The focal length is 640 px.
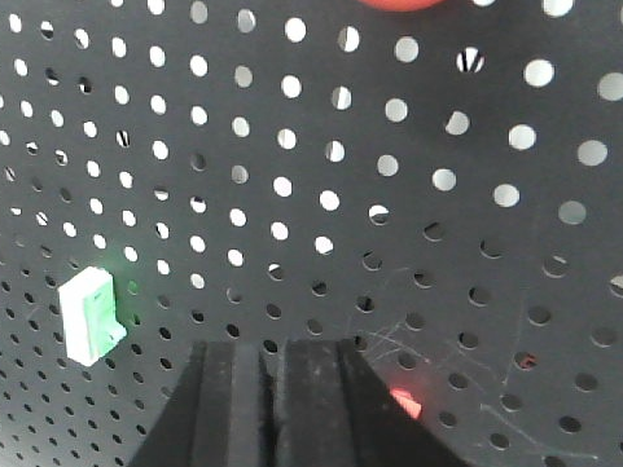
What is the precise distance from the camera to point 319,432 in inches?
3.19

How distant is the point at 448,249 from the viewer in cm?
19.2

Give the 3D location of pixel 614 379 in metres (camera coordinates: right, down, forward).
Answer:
(0.084, 0.041, 0.186)

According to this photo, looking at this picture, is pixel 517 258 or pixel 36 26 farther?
pixel 36 26

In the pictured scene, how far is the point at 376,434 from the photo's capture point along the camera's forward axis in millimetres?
81

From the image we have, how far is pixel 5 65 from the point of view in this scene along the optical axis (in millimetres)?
244

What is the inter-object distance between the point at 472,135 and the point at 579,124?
0.026m

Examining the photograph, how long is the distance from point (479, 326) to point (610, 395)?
39mm

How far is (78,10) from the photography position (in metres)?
0.218

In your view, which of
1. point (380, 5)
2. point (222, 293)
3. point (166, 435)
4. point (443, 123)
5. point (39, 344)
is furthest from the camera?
point (39, 344)

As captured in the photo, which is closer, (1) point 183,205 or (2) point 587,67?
(2) point 587,67

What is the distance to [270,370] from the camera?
0.742ft

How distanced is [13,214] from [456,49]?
0.207 m

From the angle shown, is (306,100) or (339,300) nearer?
(306,100)

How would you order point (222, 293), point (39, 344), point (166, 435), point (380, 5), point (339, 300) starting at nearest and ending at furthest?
point (166, 435) < point (380, 5) < point (339, 300) < point (222, 293) < point (39, 344)

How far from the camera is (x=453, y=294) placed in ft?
0.647

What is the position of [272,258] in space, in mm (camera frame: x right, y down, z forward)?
(-13, 9, 221)

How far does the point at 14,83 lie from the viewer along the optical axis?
0.806 feet

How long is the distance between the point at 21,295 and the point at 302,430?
10.11 inches

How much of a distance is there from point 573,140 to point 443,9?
46 mm

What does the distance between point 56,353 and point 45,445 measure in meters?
0.075

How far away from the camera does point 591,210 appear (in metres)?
0.170

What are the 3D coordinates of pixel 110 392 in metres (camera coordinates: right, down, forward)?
(-0.094, 0.075, 0.298)
